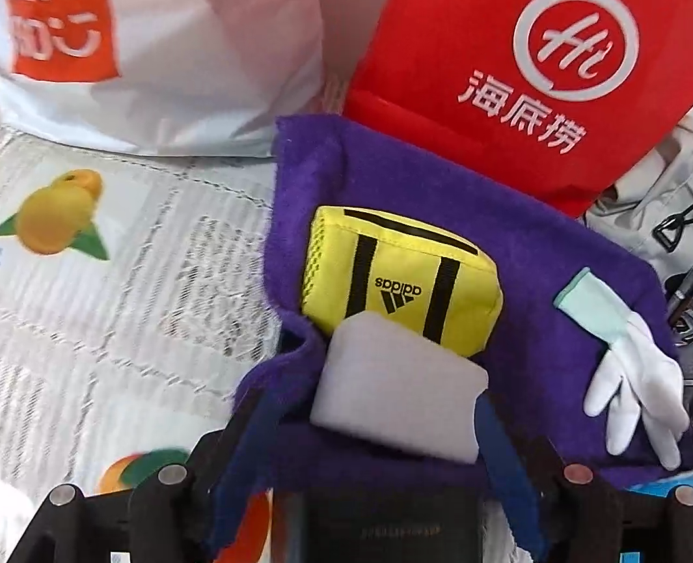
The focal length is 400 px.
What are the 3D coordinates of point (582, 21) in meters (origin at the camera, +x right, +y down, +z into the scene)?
(0.135, -0.156, 0.168)

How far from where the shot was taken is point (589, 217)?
1.171 feet

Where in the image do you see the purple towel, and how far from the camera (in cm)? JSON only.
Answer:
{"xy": [538, 258], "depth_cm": 29.5}

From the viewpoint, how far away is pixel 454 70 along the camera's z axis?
0.223 metres

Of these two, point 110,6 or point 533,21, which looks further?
point 533,21

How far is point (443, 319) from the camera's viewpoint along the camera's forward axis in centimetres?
21.3

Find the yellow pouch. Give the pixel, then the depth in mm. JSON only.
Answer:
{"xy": [401, 284], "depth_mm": 210}

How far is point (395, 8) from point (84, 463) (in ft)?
0.970

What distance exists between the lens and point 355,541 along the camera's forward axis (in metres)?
0.116

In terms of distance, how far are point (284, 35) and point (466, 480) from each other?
0.244 metres

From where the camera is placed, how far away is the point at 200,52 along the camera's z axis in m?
0.154

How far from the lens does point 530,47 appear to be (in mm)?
195

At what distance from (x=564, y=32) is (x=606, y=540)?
250mm

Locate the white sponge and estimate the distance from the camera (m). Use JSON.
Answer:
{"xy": [398, 395], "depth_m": 0.159}

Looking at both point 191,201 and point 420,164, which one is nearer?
point 191,201

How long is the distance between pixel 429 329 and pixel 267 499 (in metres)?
0.122

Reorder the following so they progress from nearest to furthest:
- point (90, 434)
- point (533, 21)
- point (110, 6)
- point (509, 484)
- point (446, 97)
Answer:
point (509, 484) < point (110, 6) < point (90, 434) < point (533, 21) < point (446, 97)

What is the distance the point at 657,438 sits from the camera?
0.210 meters

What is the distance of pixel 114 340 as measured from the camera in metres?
0.179

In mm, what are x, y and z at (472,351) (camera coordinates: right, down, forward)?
(70, 39, 215)
